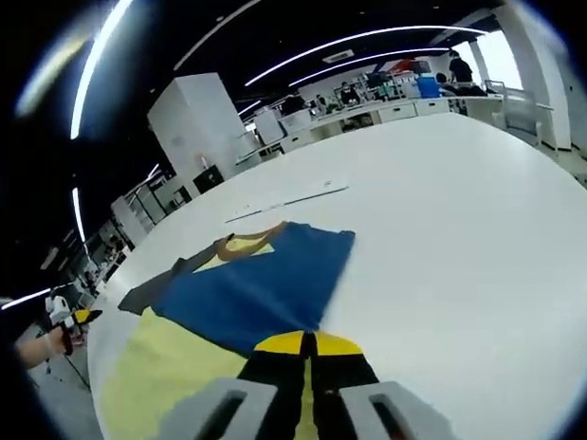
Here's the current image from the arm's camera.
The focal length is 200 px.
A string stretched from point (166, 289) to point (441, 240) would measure 42 cm.
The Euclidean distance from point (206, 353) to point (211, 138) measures 288 cm.
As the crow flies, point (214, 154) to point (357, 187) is 265 cm.
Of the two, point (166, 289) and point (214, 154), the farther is point (214, 154).
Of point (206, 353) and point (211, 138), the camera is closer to point (206, 353).
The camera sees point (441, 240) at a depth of 14 cm.
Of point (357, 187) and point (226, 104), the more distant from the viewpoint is point (226, 104).
